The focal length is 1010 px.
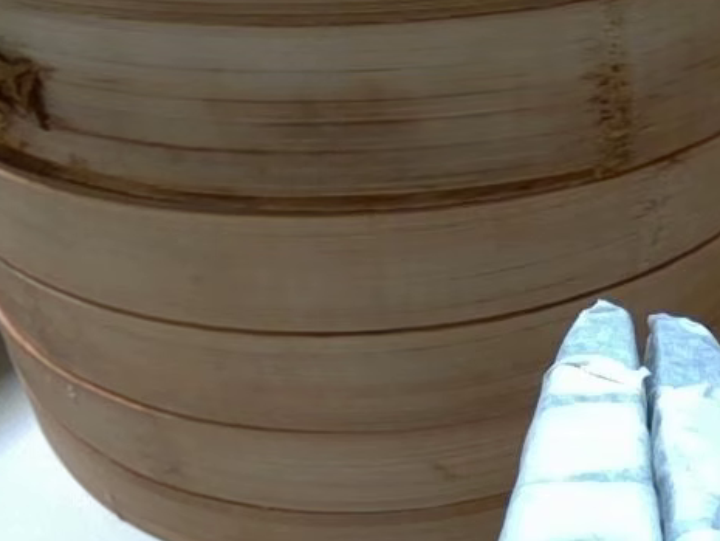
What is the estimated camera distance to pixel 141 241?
21.9 cm

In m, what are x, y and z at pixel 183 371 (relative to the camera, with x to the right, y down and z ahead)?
(-0.039, 0.024, 0.242)

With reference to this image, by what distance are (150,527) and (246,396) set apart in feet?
0.247

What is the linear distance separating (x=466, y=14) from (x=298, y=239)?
0.057 metres

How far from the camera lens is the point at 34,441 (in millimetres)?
330

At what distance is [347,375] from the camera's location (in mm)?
233

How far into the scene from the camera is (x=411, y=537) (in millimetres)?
267

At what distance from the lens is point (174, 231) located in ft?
0.707

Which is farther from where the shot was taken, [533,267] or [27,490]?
[27,490]

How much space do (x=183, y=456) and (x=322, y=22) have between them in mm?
128

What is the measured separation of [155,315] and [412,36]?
8.9 cm

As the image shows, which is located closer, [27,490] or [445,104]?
[445,104]

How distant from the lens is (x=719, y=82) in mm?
206

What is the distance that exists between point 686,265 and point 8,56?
0.148 metres

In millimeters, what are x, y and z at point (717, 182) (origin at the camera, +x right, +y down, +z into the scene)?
(82, -21, 223)

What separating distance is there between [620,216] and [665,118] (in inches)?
0.91

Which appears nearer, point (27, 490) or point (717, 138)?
point (717, 138)

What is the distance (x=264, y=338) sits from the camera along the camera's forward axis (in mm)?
229

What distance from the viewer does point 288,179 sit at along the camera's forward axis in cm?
20.3

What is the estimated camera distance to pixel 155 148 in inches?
8.12

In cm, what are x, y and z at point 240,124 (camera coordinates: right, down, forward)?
(-2.1, -2.6, 19.8)
